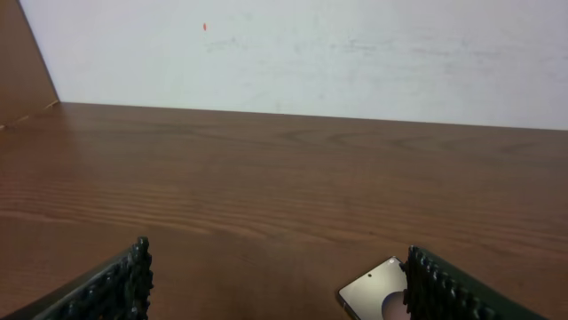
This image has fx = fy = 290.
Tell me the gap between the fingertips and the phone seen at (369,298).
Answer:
Around 19.7cm, I'd say.
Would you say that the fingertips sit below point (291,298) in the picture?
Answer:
No.
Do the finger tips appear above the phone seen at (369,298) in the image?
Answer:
Yes.
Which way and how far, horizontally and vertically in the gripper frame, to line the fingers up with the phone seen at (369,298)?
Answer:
It's 7.5cm to the right and 15.0cm down.
